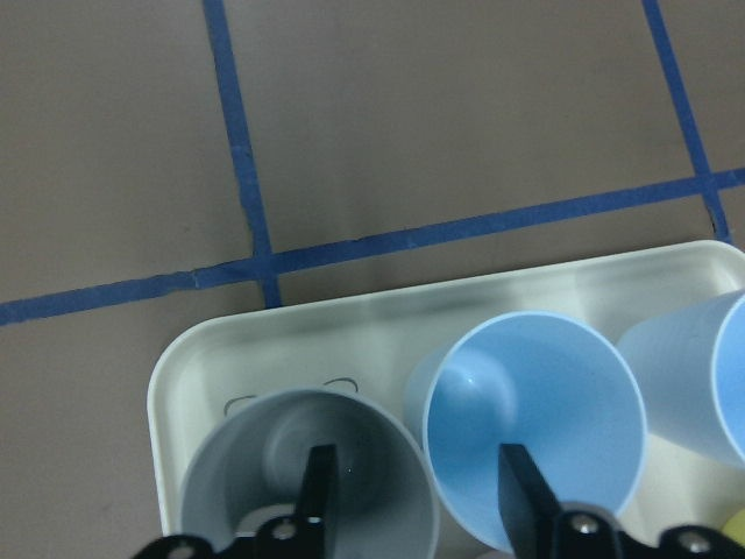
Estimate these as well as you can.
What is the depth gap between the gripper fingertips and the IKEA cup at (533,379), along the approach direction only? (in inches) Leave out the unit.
3
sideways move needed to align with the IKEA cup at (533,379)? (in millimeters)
54 to the right
